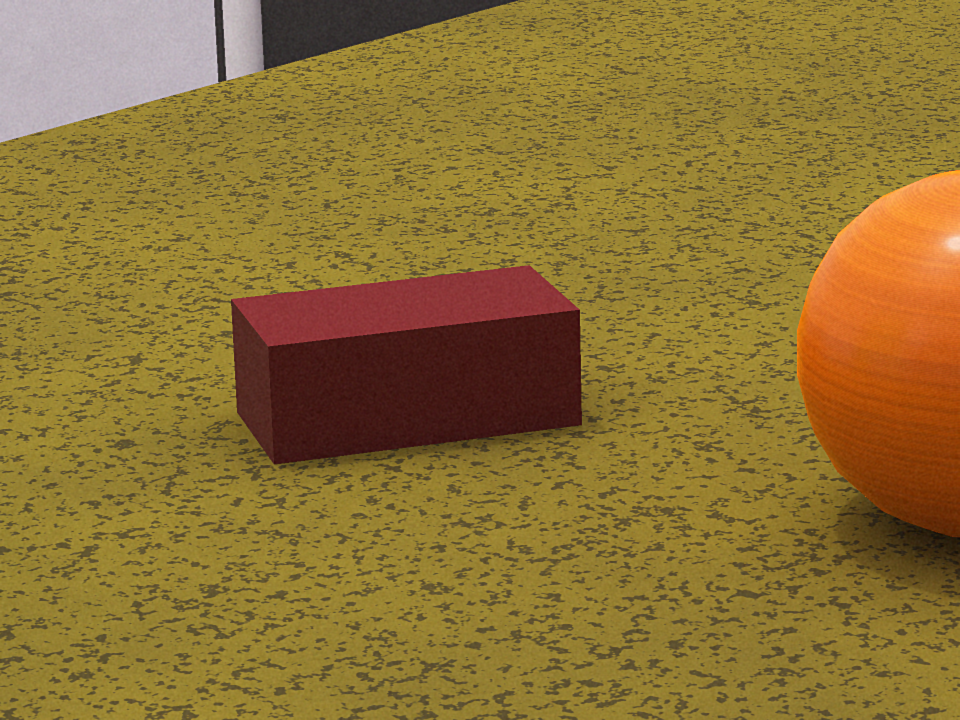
The block at (406, 363) appears at a camera distance of 62.6 cm.
The vector from the point at (356, 449) to the block at (406, 363) has a length of 2.0 cm.
The range from the camera to the point at (356, 449) is 62.9 cm.
Relative to the point at (881, 378), the point at (436, 302) is further back by 9.1 cm.
The camera sees the point at (551, 371) at a depth of 63.6 cm.
